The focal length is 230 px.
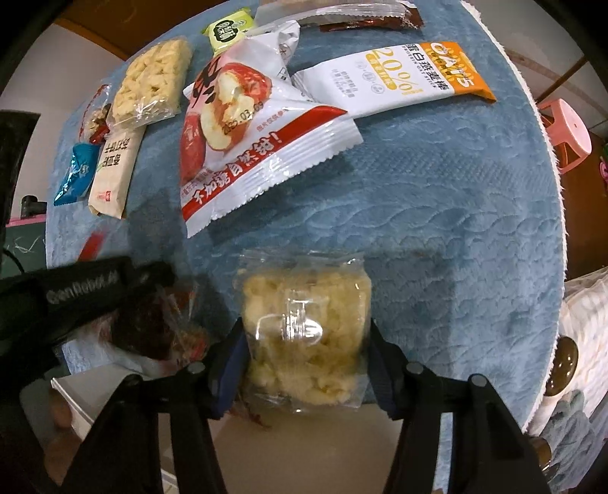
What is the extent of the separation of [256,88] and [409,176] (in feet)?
0.284

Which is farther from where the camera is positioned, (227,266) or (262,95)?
(227,266)

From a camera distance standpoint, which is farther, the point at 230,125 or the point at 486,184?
the point at 486,184

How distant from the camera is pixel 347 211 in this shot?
117 millimetres

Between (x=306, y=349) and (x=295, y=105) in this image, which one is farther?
(x=306, y=349)

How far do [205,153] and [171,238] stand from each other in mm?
75

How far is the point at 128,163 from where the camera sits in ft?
0.463

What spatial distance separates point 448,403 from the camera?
0.200 ft

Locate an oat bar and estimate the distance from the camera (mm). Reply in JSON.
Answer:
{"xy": [395, 80], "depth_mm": 89}

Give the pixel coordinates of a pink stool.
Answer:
(566,129)

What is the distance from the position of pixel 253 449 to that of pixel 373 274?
109 millimetres

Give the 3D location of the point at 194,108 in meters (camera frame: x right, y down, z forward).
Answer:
(-0.054, -0.076, 0.087)

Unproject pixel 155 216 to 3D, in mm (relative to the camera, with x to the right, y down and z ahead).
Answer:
(-109, -33, 143)

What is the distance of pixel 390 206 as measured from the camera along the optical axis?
11.2 centimetres

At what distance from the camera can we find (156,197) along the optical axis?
142mm

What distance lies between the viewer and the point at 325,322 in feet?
0.313

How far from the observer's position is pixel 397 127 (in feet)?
0.353

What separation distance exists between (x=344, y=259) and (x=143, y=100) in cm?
18.2

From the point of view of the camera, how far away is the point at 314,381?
9.9 centimetres

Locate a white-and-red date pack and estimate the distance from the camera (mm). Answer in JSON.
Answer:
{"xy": [243, 141], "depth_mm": 80}
